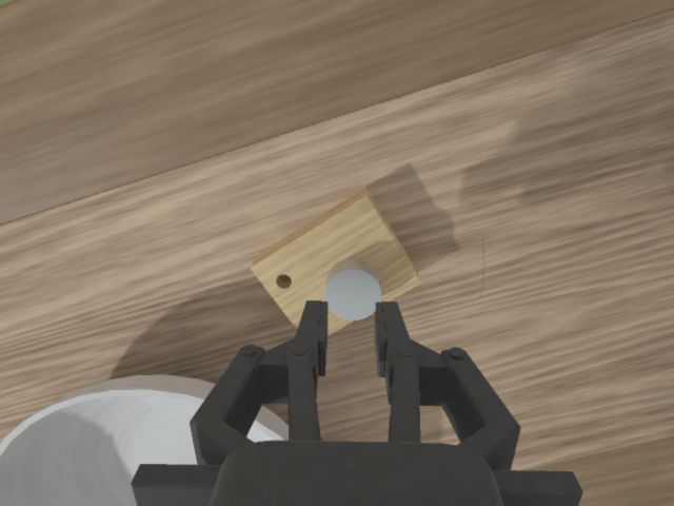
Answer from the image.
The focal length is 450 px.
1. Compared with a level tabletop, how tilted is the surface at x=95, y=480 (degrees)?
31 degrees
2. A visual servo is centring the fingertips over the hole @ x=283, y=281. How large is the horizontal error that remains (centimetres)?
3 cm
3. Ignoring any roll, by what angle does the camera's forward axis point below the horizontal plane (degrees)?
70 degrees
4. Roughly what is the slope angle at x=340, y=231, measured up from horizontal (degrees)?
0 degrees
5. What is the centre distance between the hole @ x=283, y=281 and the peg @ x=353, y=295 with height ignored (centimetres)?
3 cm
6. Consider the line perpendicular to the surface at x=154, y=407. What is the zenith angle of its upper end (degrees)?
7 degrees
